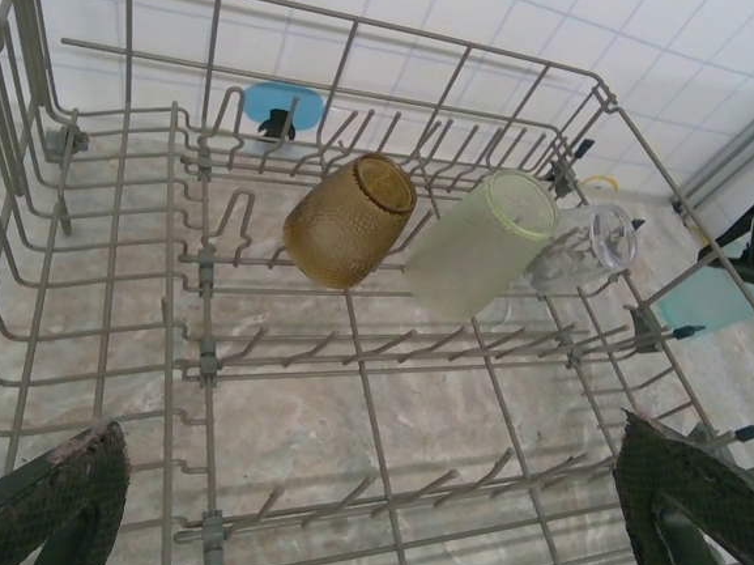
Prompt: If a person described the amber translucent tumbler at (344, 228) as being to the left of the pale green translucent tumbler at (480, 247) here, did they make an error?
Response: no

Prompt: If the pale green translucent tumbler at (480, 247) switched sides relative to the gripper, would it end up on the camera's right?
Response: no

